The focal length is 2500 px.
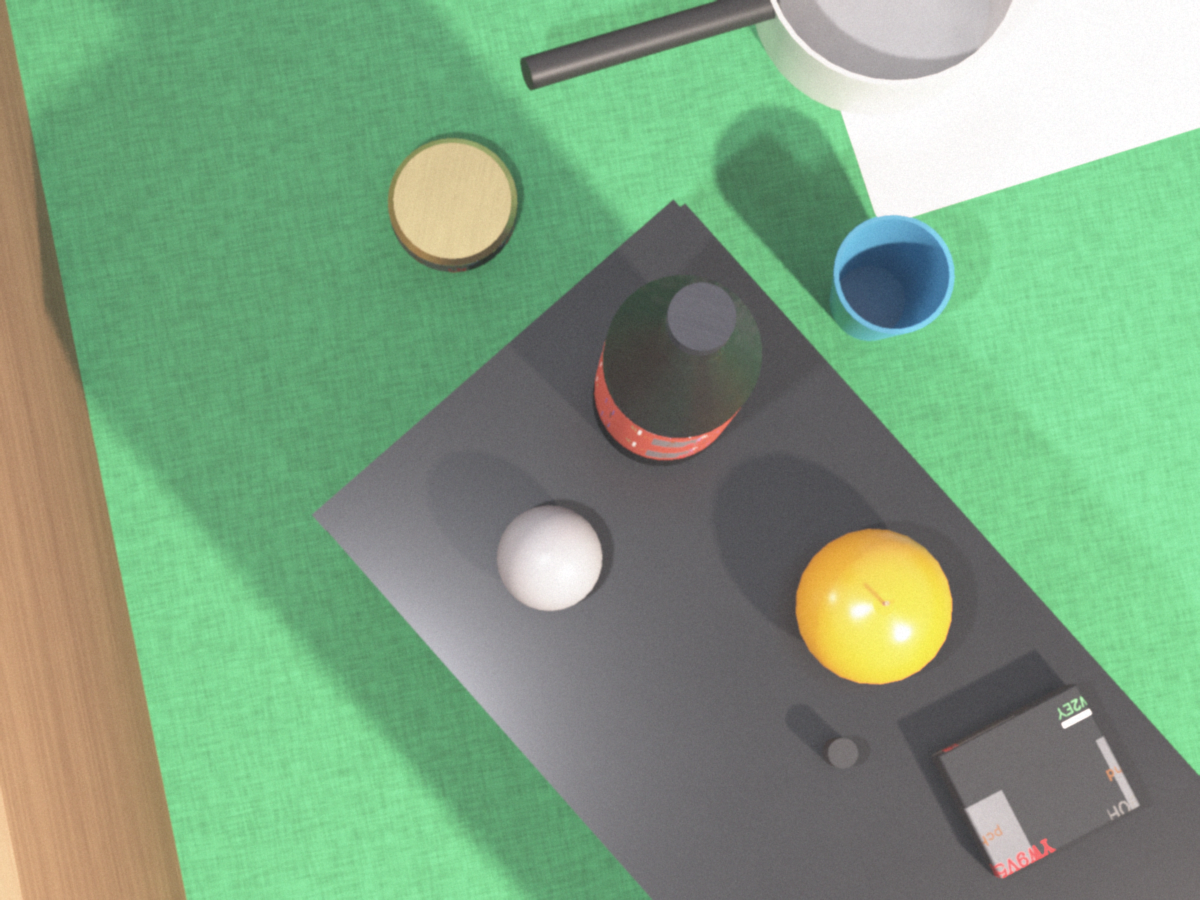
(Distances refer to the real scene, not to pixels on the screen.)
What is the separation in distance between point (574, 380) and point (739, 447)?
0.324 feet

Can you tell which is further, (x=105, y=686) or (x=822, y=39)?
(x=822, y=39)

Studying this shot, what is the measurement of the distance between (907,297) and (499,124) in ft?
0.974

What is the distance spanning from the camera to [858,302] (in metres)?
1.676

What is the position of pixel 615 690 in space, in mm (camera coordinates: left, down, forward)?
(-9, 132, 1375)

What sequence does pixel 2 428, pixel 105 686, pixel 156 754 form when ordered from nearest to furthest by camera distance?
pixel 2 428 < pixel 105 686 < pixel 156 754

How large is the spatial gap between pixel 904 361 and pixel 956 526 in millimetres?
304

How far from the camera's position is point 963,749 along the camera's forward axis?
4.434ft

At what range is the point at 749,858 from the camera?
1.369 meters

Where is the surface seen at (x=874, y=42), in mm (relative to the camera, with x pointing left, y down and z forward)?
(-186, -276, 1694)

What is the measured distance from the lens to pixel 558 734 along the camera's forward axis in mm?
1372

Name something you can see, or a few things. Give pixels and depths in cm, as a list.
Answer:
- box [1034, 780]: 135.1 cm
- cap [840, 752]: 135.0 cm

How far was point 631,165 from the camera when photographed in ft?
5.524

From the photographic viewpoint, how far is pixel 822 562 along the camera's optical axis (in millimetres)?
1330

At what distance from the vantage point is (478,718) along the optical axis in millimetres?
1644

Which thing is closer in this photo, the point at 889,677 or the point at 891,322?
the point at 889,677

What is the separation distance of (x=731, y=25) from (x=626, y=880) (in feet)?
1.829

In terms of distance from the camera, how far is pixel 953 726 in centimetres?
138.0
